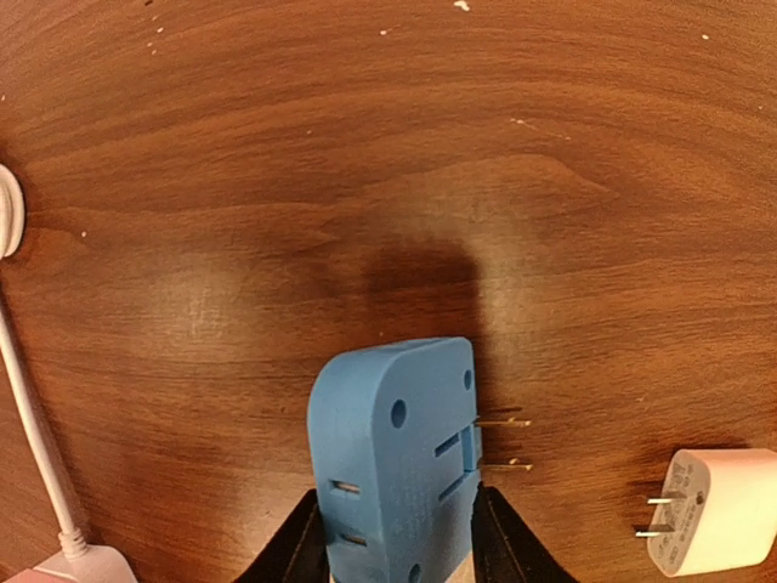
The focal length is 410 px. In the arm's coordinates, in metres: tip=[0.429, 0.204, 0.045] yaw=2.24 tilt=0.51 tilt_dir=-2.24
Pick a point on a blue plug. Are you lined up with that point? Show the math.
Blue plug: at (392, 412)
Spot straight below the gripper: (401, 509)
Error right in the picture ≈ 0.001 m
Error up in the picture ≈ 0.029 m
Picture right, in the arm's axes = (cos(yaw), sin(yaw)) = (cos(2.24), sin(2.24)) = (-0.620, 0.784)
Picture up, in the arm's axes = (-sin(yaw), cos(yaw)) = (-0.784, -0.620)
Move = error right · picture right + error up · picture up = 0.001 · (-0.620, 0.784) + 0.029 · (-0.784, -0.620) = (-0.023, -0.017) m
Target = tip + move = (0.429, 0.204) + (-0.023, -0.017) = (0.406, 0.187) m
Length of the move = √((-0.023)² + (-0.017)²) = 0.029 m
Lined up (within 0.02 m)? 0.029 ≥ 0.02, so no
